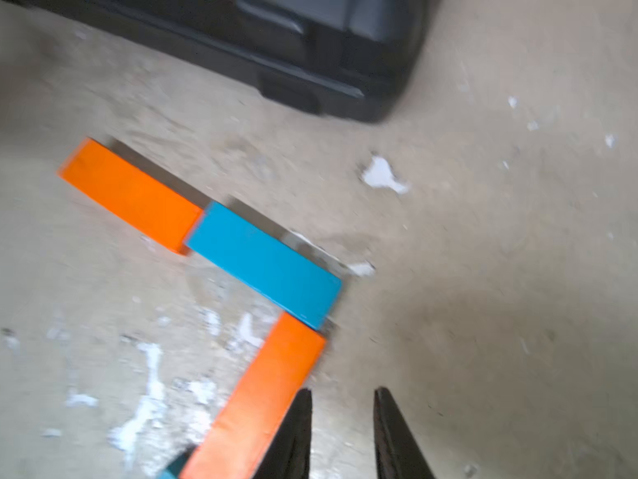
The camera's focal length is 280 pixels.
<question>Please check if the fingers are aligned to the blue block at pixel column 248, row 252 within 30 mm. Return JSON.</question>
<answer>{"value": false}</answer>
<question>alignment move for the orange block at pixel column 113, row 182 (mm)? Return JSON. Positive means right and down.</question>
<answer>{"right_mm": -138, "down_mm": -46}</answer>
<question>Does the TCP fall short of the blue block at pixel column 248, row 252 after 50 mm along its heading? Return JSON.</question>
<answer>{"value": true}</answer>
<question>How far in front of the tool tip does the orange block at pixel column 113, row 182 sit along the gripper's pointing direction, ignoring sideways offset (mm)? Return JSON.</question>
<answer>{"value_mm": 102}</answer>
